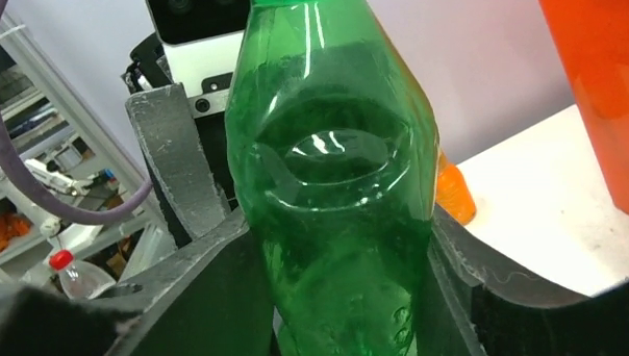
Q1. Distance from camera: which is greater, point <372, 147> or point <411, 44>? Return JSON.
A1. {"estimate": "point <411, 44>"}

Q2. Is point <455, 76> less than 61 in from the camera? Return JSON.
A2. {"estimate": true}

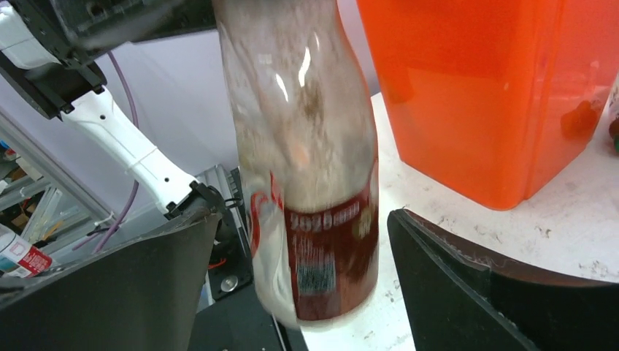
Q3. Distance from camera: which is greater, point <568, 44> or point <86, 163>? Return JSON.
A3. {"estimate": "point <86, 163>"}

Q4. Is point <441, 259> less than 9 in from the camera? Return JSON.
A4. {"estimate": true}

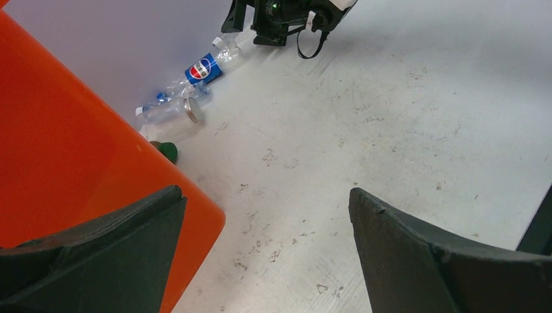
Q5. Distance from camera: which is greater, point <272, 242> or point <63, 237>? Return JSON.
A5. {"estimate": "point <272, 242>"}

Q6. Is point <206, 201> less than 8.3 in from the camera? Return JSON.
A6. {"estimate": false}

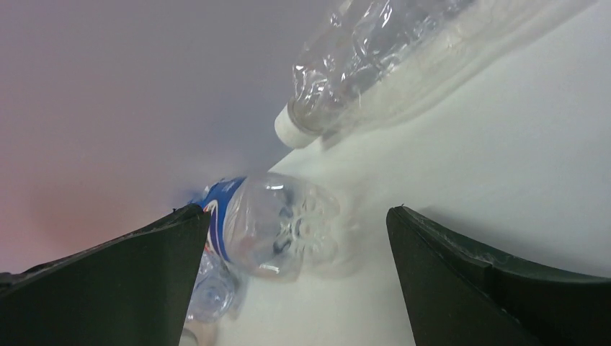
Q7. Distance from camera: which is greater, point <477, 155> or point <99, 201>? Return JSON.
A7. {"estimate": "point <99, 201>"}

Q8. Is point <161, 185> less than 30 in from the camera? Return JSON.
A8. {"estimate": true}

